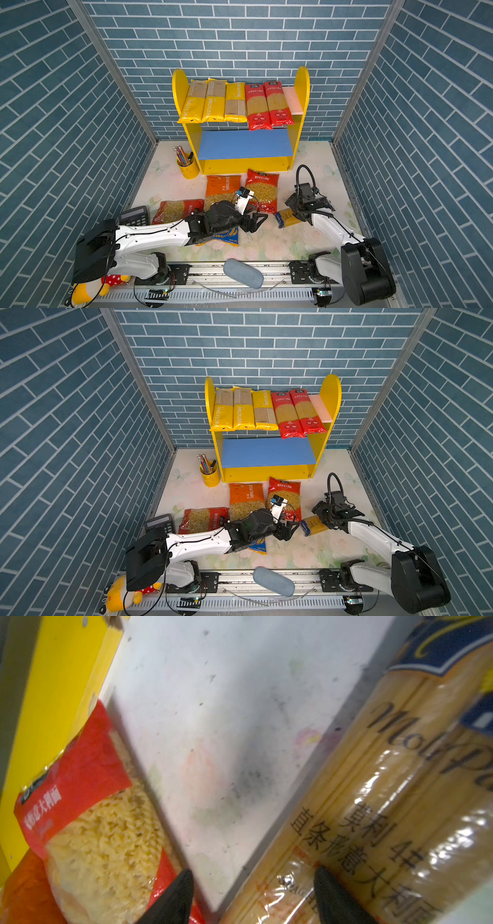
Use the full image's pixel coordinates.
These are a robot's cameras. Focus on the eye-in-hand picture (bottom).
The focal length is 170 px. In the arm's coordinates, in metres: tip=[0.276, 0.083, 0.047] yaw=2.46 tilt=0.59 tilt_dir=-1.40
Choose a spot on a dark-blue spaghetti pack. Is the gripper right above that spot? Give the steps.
Dark-blue spaghetti pack: at (386, 789)
Going straight down, the gripper lands at: (270, 845)
Offset right in the picture ≈ 0.059 m
Offset up in the picture ≈ 0.048 m
Picture right, in the arm's axes = (cos(yaw), sin(yaw)) = (cos(2.46), sin(2.46)) = (-0.777, 0.630)
Picture up, in the arm's axes = (-sin(yaw), cos(yaw)) = (-0.630, -0.777)
Move = offset right × picture right + offset up × picture up = 0.059 × (-0.777, 0.630) + 0.048 × (-0.630, -0.777) = (-0.076, 0.000) m
New position = tip + move = (0.276, 0.083) + (-0.076, 0.000) = (0.200, 0.083) m
Length of the move = √((-0.076)² + 0.000²) = 0.076 m
Lined up (within 0.02 m)? 0.076 ≥ 0.02, so no
